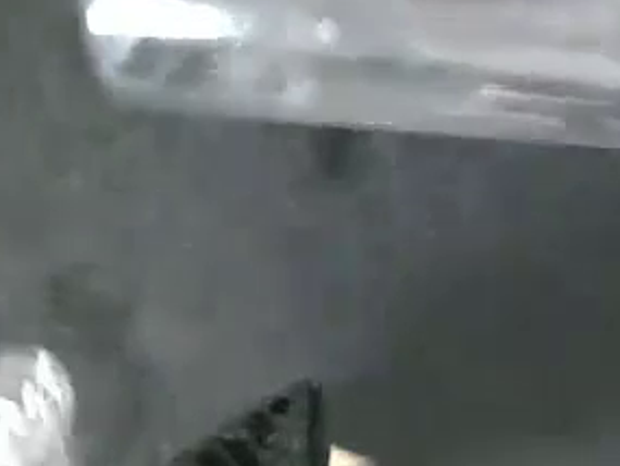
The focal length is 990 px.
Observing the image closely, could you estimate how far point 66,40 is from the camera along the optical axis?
0.185 meters

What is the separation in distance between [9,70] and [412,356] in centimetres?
9.6

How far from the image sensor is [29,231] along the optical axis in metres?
0.208

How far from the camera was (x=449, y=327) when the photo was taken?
203 mm

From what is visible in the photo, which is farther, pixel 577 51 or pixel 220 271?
pixel 220 271

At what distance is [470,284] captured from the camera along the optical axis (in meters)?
0.196

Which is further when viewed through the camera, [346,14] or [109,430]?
[109,430]

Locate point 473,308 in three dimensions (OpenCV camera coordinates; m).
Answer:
(0.033, 0.015, 0.199)

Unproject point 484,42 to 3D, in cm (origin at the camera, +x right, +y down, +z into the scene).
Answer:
(2.9, -3.2, 16.7)

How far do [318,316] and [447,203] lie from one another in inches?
1.52

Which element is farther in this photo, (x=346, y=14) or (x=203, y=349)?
(x=203, y=349)

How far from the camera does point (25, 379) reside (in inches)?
8.60

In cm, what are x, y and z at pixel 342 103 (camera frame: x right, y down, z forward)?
(0.6, -2.3, 18.0)

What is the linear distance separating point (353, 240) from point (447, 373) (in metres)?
0.037

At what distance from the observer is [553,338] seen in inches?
7.83

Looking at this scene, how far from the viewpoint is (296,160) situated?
0.618 feet

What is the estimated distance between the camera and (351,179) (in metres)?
0.189

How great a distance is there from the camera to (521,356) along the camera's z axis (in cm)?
20.3

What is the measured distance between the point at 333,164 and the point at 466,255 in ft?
0.105

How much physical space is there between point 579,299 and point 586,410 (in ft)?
0.094

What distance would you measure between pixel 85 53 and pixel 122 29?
11mm
